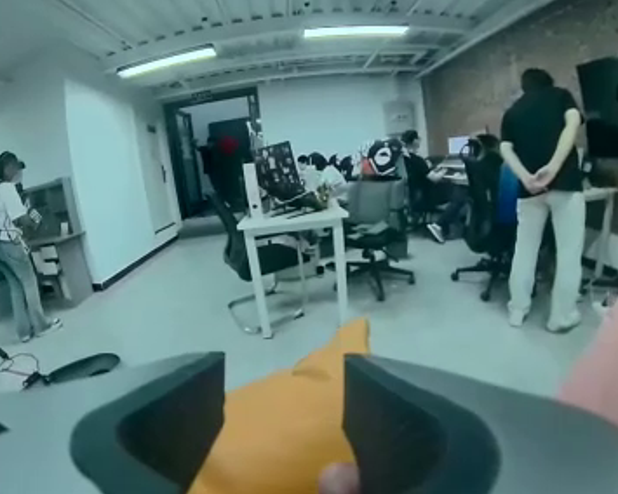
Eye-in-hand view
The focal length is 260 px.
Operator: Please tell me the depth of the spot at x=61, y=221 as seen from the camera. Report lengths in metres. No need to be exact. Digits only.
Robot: 2.06
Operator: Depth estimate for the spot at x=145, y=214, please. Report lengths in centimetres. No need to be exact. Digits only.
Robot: 348
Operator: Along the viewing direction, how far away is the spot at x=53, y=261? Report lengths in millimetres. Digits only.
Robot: 1917
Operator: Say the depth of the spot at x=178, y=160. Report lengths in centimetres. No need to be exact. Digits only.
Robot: 442
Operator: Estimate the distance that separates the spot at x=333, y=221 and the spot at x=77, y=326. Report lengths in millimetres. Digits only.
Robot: 2306
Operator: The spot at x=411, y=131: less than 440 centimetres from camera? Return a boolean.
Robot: true
